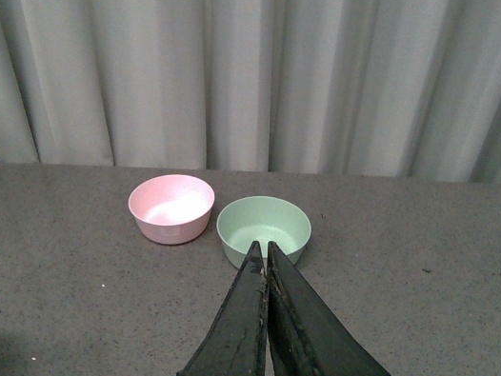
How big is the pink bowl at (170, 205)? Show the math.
Actual span ≈ 11.4 cm
Opposite edges: (130, 209), (210, 209)
Span in the image = 210 - 130 = 80 px
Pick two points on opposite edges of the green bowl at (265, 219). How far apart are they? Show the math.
Actual span ≈ 11.8 cm
Opposite edges: (219, 234), (310, 226)
Span in the image = √((310 - 219)² + (234 - 226)²) = 91 px
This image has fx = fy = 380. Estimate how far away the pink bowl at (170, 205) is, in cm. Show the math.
Depth = focal length · actual span / span in the image = 380 · 11.4 / 80 = 54.1 cm
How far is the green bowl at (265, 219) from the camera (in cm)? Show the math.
Depth = focal length · actual span / span in the image = 380 · 11.8 / 91 = 49.3 cm
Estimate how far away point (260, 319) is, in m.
0.072
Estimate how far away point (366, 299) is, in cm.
43.9
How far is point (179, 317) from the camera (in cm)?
41.6
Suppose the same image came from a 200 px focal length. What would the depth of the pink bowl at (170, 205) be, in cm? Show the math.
Depth = focal length · actual span / span in the image = 200 · 11.4 / 80 = 28.5 cm
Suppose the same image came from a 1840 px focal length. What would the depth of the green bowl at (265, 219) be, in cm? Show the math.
Depth = focal length · actual span / span in the image = 1840 · 11.8 / 91 = 238.6 cm
